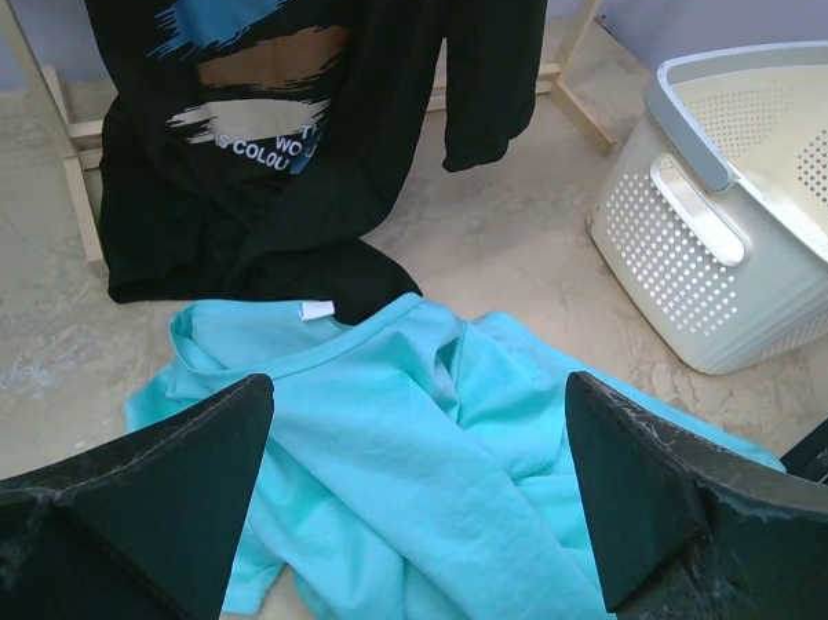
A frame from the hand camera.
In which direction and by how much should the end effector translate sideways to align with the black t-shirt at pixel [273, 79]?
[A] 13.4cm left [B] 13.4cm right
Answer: A
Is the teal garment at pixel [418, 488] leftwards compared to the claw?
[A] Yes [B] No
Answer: A
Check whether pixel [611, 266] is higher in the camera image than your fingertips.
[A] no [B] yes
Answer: B
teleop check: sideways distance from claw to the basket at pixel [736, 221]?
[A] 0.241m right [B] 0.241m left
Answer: A
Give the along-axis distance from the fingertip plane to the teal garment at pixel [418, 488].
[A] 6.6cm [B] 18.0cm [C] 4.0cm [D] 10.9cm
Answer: A
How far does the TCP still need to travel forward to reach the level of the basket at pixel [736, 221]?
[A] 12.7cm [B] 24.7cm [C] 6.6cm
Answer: B
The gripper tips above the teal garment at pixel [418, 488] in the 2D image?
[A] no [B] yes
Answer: B
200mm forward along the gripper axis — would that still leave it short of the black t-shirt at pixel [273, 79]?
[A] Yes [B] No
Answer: A
